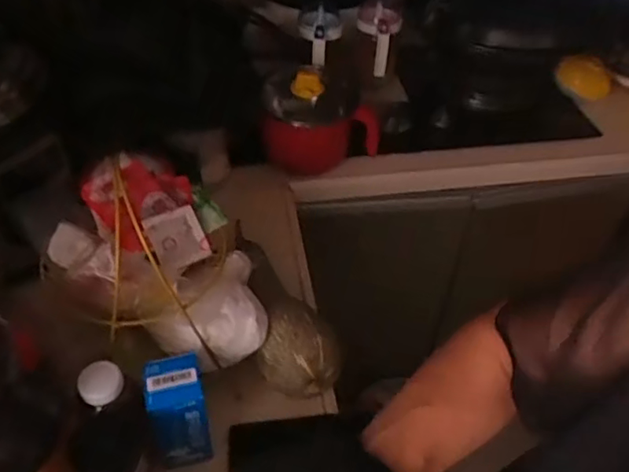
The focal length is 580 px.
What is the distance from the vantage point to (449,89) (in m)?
1.121

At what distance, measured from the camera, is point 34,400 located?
49.2cm

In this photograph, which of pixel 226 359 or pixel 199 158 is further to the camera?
pixel 199 158

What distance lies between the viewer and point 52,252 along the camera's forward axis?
0.597m

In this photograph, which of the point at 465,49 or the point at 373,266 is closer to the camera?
the point at 465,49

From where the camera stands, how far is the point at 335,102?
1.063m

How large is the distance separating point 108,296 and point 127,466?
0.192 metres

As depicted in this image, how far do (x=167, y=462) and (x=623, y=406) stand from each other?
497 millimetres

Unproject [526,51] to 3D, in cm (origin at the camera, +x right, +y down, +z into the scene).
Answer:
(38.4, -33.4, 104.4)

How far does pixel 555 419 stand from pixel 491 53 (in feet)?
2.744

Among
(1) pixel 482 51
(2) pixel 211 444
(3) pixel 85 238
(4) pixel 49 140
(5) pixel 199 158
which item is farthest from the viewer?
(1) pixel 482 51

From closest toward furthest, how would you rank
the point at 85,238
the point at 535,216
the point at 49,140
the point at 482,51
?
the point at 85,238 < the point at 49,140 < the point at 482,51 < the point at 535,216

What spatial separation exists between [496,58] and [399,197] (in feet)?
0.993

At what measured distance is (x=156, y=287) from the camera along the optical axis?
0.583 meters

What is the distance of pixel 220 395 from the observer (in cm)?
66.5

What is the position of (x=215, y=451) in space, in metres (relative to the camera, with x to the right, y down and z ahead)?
(-0.113, 0.247, 0.661)

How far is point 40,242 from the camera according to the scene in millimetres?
741

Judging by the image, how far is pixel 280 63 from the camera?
1.004 metres

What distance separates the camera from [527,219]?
1.181 m

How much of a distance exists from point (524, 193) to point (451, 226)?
0.149m

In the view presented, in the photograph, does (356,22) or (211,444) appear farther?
(356,22)

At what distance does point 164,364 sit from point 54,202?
1.019 feet

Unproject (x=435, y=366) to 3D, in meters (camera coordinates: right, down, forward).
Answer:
(0.079, 0.085, 0.375)
